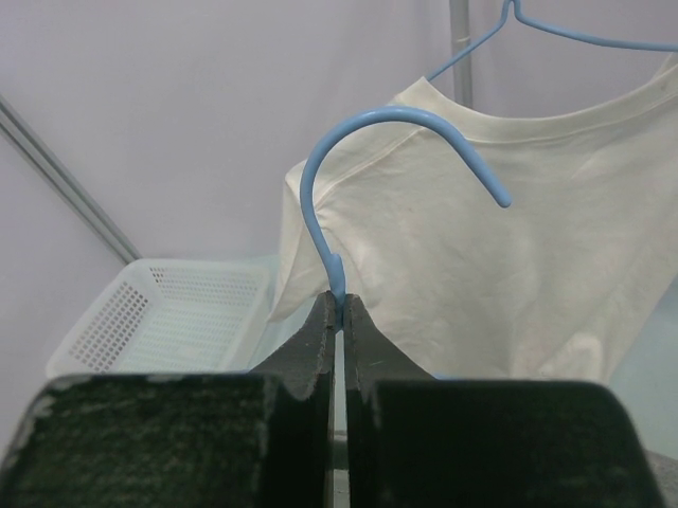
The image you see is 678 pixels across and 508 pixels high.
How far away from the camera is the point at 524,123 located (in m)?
0.322

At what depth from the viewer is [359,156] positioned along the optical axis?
1.156 ft

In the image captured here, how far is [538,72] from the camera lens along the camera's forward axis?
568 mm

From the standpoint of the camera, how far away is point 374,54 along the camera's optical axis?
1.859ft

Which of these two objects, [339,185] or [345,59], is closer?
[339,185]

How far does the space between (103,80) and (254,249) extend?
394 mm

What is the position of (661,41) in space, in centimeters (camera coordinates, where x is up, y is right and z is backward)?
(27.7, 40.8, -52.7)

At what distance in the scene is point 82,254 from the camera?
2.561ft

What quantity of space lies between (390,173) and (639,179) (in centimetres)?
21.8

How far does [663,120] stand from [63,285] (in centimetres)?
88.1

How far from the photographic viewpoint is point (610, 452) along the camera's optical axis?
31 millimetres

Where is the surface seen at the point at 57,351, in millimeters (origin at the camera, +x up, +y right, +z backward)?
(-160, -482, -689)

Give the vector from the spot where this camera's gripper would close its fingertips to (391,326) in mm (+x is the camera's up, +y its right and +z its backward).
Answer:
(-63, 55, -323)

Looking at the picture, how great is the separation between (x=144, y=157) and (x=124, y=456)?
0.780 m

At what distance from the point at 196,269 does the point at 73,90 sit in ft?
1.130

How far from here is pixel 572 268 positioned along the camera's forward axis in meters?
0.429

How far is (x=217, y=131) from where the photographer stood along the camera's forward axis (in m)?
0.669

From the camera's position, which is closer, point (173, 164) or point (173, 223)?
point (173, 164)

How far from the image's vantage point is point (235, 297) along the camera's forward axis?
782 mm

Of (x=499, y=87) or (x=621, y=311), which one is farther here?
(x=499, y=87)

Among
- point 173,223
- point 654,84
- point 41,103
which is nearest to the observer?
point 654,84

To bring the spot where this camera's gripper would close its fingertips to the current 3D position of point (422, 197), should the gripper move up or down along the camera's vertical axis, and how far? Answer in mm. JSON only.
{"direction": "up", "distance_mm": 71}

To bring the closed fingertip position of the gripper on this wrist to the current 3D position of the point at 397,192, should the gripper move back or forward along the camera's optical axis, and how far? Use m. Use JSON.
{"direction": "forward", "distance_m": 0.225}

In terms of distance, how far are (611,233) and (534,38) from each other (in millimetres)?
300

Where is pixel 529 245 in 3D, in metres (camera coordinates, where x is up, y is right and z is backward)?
(0.012, 0.185, -0.411)

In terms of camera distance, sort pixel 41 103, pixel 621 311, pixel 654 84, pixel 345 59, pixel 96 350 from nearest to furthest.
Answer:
1. pixel 654 84
2. pixel 621 311
3. pixel 345 59
4. pixel 41 103
5. pixel 96 350

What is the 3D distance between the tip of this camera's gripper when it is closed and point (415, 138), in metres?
0.227
